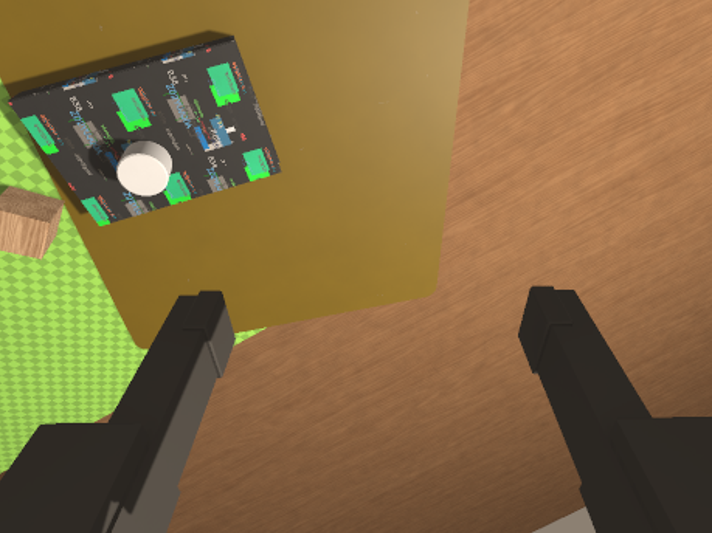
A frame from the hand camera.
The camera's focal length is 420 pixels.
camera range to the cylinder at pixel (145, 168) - 0.34m.
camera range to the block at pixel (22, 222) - 0.36m.
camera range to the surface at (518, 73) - 1.13m.
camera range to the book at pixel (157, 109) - 0.34m.
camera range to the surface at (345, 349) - 1.69m.
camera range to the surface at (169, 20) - 0.32m.
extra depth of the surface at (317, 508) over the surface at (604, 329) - 0.44m.
